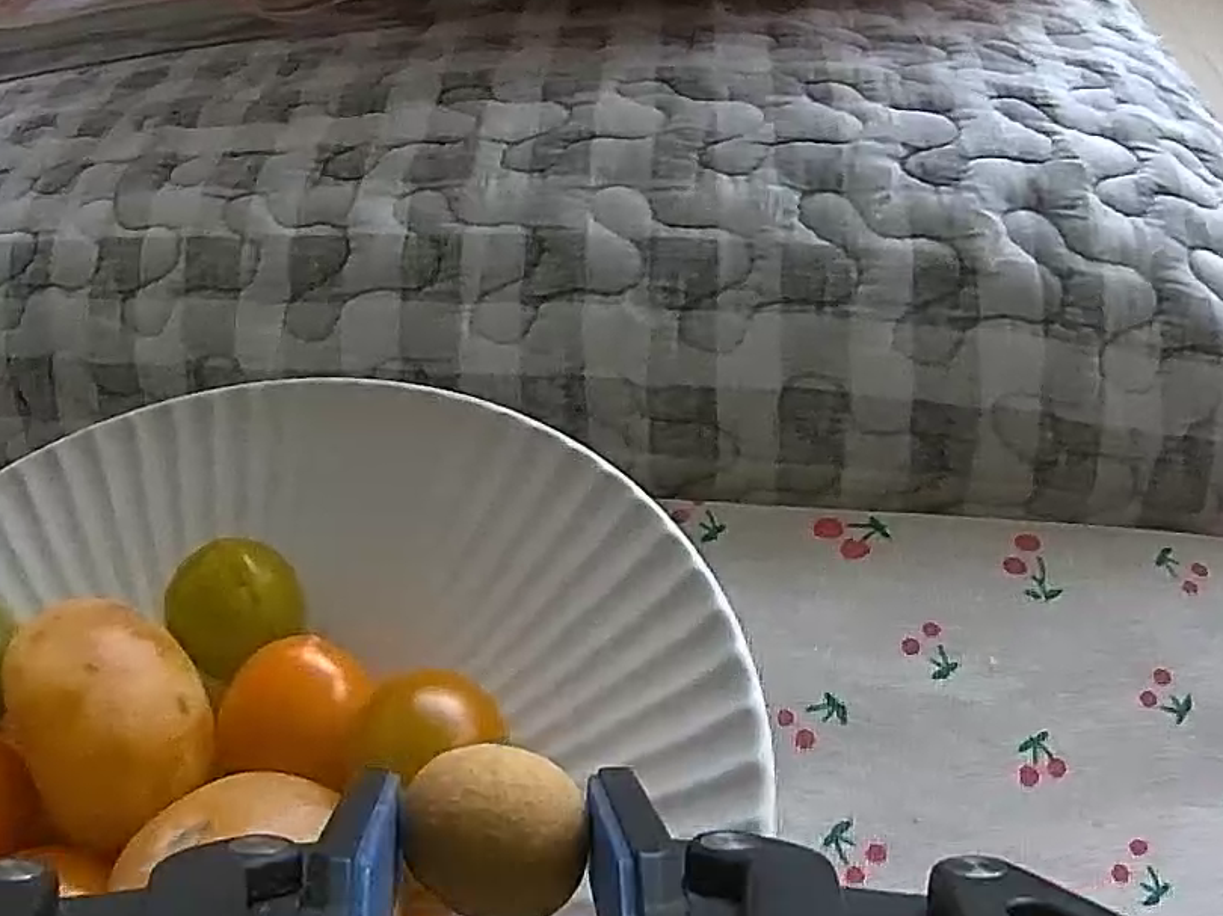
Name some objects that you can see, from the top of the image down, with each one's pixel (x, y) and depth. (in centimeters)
green tomato: [231, 598]; 21.4 cm
orange tomato: [295, 706]; 19.8 cm
orange tomato: [412, 717]; 18.4 cm
orange tomato: [80, 872]; 18.6 cm

